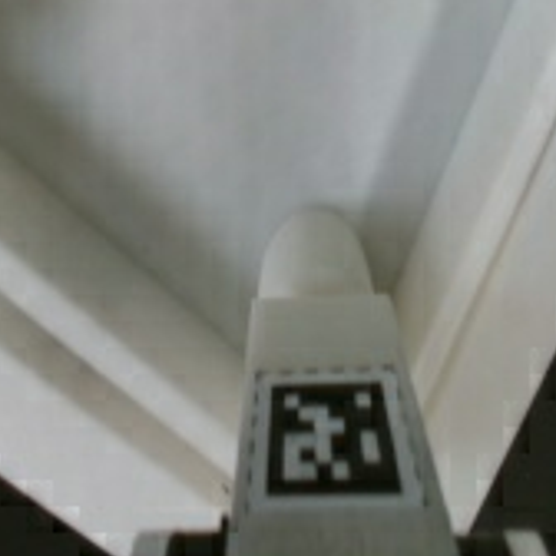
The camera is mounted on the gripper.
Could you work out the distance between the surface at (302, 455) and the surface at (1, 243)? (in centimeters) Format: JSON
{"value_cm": 8.6}

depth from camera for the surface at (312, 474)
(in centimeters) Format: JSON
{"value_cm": 7.4}

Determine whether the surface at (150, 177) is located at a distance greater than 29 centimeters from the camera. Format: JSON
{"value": false}

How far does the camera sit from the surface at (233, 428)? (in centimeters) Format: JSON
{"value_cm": 13.7}

